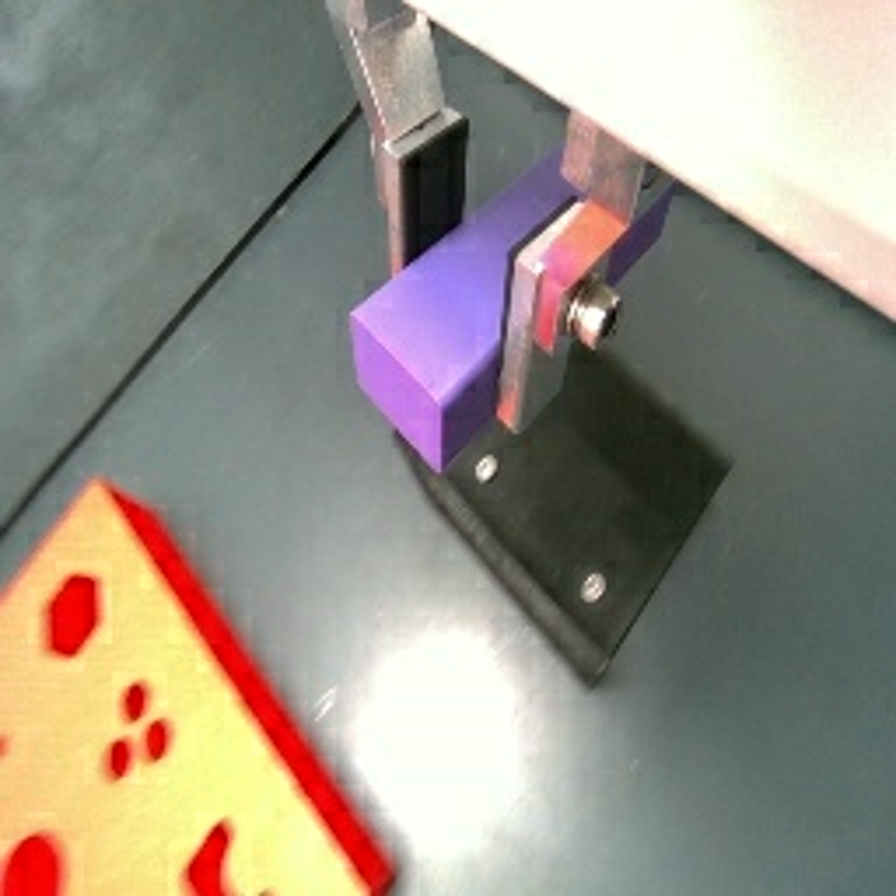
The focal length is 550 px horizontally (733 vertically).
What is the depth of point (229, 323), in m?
0.389
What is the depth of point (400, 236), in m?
0.152
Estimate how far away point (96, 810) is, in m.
0.260
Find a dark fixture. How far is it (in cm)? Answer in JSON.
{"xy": [582, 526], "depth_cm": 29.5}
